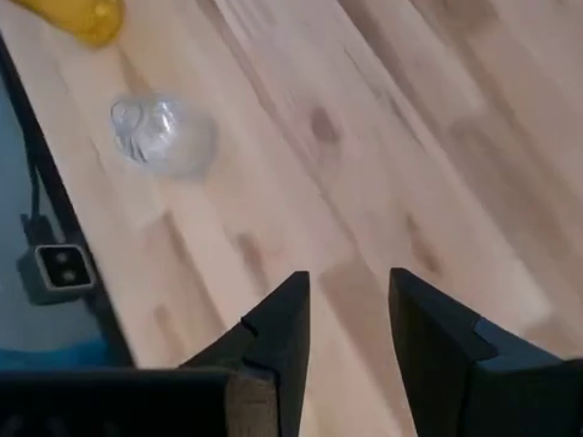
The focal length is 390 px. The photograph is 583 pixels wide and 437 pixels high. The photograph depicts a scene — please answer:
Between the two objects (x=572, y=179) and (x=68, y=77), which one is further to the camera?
(x=68, y=77)

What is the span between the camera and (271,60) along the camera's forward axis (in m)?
0.34

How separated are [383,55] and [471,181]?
121mm

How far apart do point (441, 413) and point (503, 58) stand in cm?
28.2

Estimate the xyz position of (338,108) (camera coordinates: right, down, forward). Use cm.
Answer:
(3.8, -8.8, 31.5)

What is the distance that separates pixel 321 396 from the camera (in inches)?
11.73

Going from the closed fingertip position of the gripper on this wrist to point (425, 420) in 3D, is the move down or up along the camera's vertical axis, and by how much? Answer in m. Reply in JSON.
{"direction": "down", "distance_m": 0.022}

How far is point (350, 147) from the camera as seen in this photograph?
308mm

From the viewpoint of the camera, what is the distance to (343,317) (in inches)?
11.72

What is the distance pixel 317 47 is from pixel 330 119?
0.06 meters

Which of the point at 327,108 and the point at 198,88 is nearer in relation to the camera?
the point at 327,108

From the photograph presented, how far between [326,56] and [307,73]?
0.02 metres

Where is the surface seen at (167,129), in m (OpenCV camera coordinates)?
(-0.097, -0.070, 0.312)

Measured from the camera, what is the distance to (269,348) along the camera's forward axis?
6.4cm

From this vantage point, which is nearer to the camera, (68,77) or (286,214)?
(286,214)

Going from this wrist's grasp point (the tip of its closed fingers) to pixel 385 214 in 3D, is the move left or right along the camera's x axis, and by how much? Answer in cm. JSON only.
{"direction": "right", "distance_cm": 5.4}

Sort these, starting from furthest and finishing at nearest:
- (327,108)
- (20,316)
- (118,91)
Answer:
(20,316) → (118,91) → (327,108)

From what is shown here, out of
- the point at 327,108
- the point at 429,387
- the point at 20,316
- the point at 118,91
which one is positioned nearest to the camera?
the point at 429,387

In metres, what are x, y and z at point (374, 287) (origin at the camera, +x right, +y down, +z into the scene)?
(0.062, 0.051, 0.291)

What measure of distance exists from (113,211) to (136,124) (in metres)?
0.12

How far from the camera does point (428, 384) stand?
7.6 centimetres

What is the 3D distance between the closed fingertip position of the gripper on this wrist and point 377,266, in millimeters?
191

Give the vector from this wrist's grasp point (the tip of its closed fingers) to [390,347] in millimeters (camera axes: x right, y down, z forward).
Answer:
(56, 76, 175)

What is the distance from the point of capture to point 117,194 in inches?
15.15

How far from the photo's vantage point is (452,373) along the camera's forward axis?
0.07m

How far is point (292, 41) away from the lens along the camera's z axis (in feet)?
1.10

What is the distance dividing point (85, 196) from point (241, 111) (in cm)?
18.2
